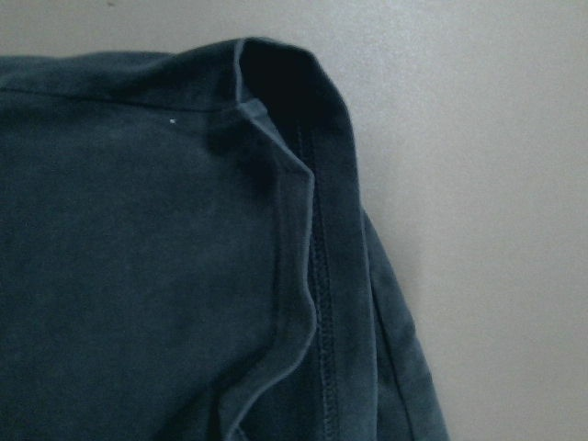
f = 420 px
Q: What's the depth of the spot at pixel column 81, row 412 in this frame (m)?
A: 0.143 metres
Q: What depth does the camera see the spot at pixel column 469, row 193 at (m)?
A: 0.185 metres
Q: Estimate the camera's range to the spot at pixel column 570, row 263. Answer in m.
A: 0.192 metres
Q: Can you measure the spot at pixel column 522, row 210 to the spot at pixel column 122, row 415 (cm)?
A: 18.1 centimetres
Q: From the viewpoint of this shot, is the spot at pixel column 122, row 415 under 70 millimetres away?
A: No
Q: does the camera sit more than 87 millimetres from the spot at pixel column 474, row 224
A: Yes
